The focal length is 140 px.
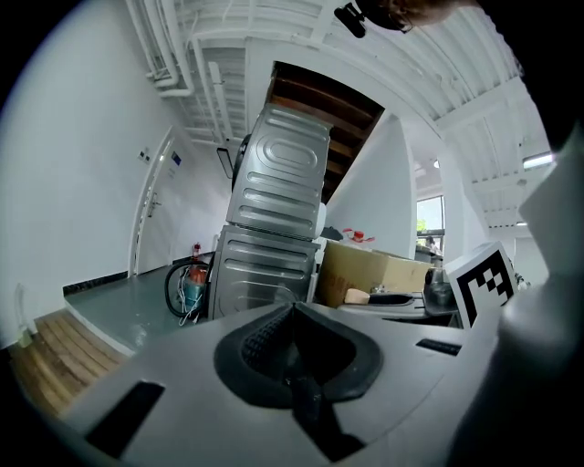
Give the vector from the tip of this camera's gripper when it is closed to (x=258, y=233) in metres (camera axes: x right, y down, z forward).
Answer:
(-0.173, -0.058, 0.559)

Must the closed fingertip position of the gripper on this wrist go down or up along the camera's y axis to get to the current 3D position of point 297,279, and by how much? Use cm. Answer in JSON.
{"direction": "down", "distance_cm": 19.1}

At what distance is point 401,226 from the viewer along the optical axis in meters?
0.995

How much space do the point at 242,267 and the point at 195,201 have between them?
2.800 metres

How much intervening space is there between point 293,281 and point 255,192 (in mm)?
500

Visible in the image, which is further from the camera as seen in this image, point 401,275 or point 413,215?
point 413,215

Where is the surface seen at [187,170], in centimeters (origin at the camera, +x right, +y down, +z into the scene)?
(-188.4, -115.6, 200.2)

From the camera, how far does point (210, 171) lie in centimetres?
284.7

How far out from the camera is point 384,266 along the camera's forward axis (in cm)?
53.6

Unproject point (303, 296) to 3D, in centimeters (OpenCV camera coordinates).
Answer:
(6.3, 34.9, 72.3)

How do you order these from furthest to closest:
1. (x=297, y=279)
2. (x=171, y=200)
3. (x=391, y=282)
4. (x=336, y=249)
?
(x=171, y=200)
(x=336, y=249)
(x=297, y=279)
(x=391, y=282)

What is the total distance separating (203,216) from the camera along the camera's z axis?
3.135m

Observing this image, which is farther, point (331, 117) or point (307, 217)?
point (331, 117)

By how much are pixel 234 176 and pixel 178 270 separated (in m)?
1.162

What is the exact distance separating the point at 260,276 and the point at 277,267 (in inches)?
3.90

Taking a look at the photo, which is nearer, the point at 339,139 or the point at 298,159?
the point at 298,159

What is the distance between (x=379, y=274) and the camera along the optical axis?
1.808 ft

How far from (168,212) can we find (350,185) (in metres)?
2.882

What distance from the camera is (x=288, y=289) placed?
702 mm

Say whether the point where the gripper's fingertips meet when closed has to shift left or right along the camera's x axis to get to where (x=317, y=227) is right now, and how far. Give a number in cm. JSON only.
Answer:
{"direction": "right", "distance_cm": 13.3}

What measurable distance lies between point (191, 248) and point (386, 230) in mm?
3663

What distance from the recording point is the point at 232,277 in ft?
2.077

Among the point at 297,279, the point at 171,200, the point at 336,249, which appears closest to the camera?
the point at 297,279

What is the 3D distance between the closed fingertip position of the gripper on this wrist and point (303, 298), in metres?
0.687

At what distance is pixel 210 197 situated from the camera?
3.224 metres

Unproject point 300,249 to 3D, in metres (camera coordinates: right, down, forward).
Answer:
(0.045, 0.082, 0.720)

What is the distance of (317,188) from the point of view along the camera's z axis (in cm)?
75.4
